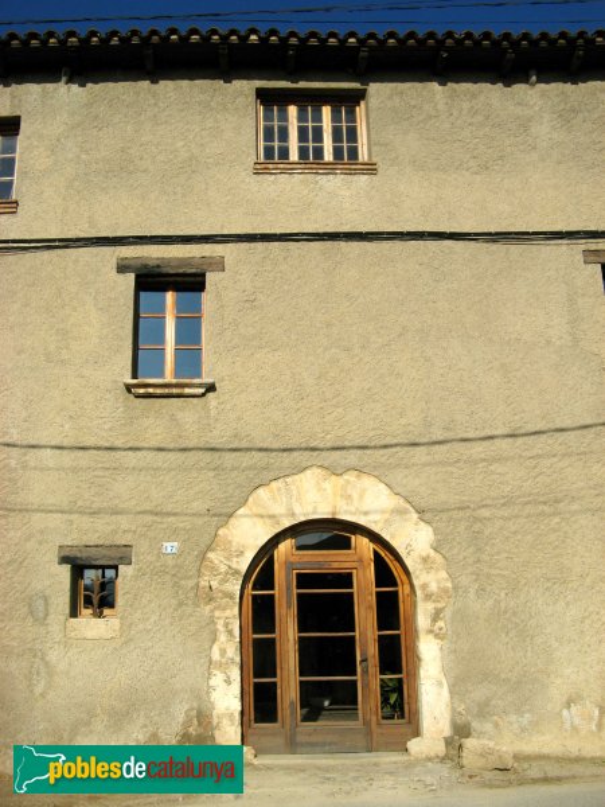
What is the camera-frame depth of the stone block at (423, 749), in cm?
754.3
